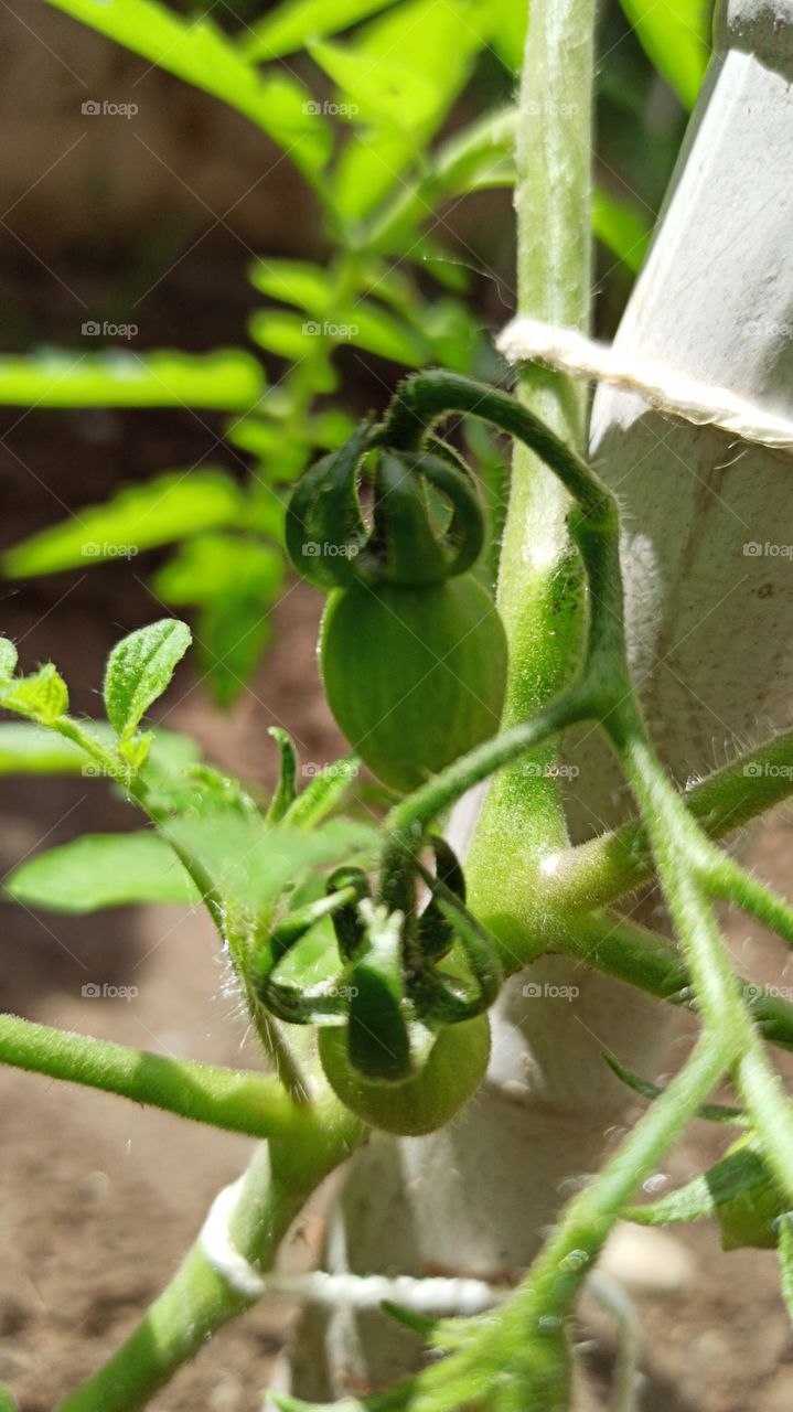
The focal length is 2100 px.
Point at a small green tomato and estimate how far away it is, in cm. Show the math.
Position in the image: (415, 1092)
Endpoints: (333, 1090), (485, 1069)
Size in the image = √((485 - 333)² + (1090 - 1069)²) = 153 px
Actual size ≈ 1.7 cm
Depth = focal length × actual size / size in the image = 2100 × 1.7 / 153 = 23.3 cm
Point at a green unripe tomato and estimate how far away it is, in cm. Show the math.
Position in the image: (414, 672)
Endpoints: (408, 791), (417, 588)
Size in the image = √((417 - 408)² + (791 - 588)²) = 203 px
Actual size ≈ 2.2 cm
Depth = focal length × actual size / size in the image = 2100 × 2.2 / 203 = 22.8 cm
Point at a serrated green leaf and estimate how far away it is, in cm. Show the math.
Position in the image: (266, 855)
Endpoints: (191, 856), (375, 846)
Size in the image = √((375 - 191)² + (856 - 846)²) = 184 px
Actual size ≈ 1.7 cm
Depth = focal length × actual size / size in the image = 2100 × 1.7 / 184 = 19.4 cm
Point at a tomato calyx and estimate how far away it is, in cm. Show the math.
Position in the image: (387, 967)
Endpoints: (263, 1004), (489, 939)
Size in the image = √((489 - 263)² + (1004 - 939)²) = 235 px
Actual size ≈ 2.5 cm
Depth = focal length × actual size / size in the image = 2100 × 2.5 / 235 = 22.3 cm
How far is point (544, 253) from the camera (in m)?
0.275
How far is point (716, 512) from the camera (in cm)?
26.4
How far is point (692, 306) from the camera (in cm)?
25.8
